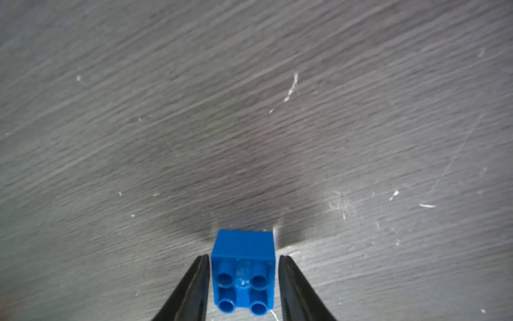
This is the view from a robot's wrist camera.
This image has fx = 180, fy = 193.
Which side of the fingers is the blue brick at <244, 280> on, and how far over, in mm?
3 to the left

In this picture, how far from the camera is the blue brick at <244, 280>, in mm? Number only.
87

